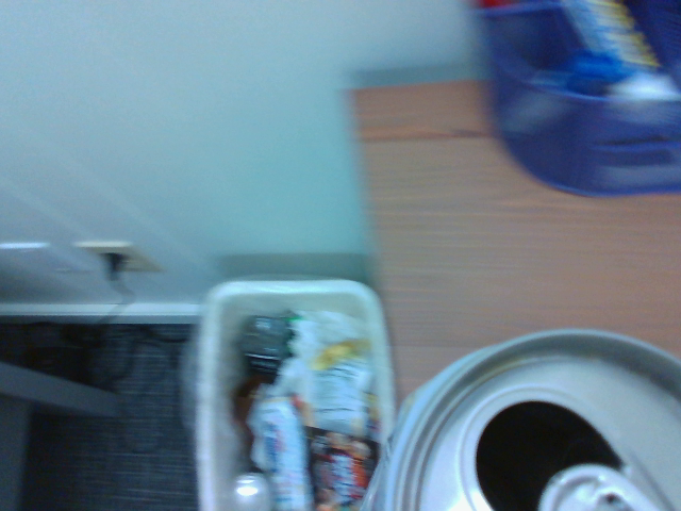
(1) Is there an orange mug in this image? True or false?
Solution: False.
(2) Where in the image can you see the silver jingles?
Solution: This photo doesn't show any silver jingles.
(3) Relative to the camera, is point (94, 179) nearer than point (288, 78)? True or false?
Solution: False.
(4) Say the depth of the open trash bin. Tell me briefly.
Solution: Measured from the camera, the open trash bin is 94.4 cm away.
